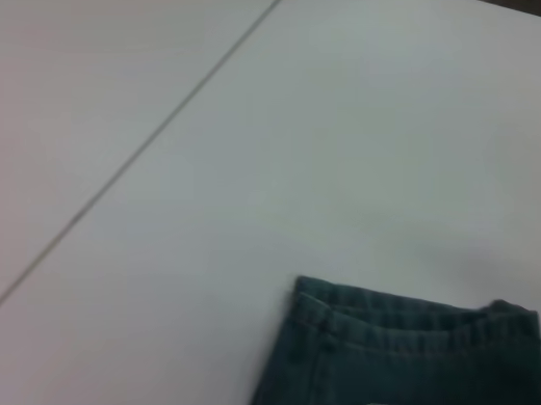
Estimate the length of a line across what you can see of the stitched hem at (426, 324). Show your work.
True size: about 16.9 cm
Edge pixels: (293, 319), (539, 330)
Size in the image = sqrt((539 - 293)^2 + (330 - 319)^2) = 246 px
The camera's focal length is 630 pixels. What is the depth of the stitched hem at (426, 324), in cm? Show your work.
Distance = focal length * true size / size in the image = 630 * 16.9 / 246 = 43.3 cm
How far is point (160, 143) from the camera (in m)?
0.563
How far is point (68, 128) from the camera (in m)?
0.574
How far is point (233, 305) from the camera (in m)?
0.455
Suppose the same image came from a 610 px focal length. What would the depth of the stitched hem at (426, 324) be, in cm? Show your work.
Distance = focal length * true size / size in the image = 610 * 16.9 / 246 = 41.9 cm
